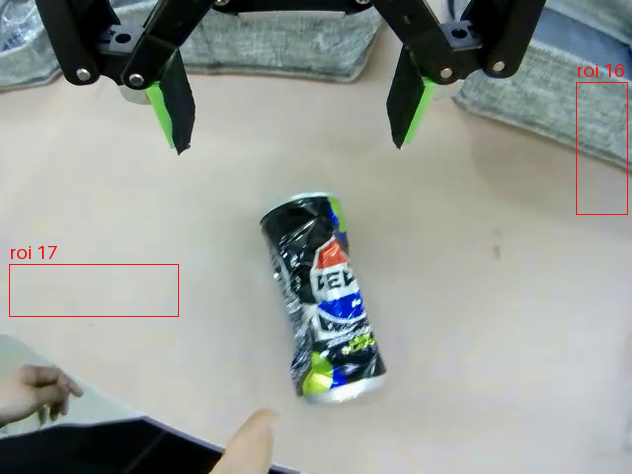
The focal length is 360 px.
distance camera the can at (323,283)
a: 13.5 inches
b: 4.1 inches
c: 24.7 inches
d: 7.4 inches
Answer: d
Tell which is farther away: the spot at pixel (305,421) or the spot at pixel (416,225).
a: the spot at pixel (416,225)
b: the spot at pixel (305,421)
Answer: a
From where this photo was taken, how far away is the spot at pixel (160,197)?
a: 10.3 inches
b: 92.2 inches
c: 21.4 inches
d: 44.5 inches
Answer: a
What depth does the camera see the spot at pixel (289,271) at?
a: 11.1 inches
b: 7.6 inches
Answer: b
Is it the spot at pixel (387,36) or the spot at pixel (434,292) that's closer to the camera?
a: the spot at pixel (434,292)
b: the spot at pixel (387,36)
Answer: a
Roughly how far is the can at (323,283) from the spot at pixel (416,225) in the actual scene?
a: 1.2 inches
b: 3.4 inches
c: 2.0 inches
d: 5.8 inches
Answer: b
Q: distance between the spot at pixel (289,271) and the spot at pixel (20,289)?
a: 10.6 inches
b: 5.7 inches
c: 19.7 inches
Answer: a
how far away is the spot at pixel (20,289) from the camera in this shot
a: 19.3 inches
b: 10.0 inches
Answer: b
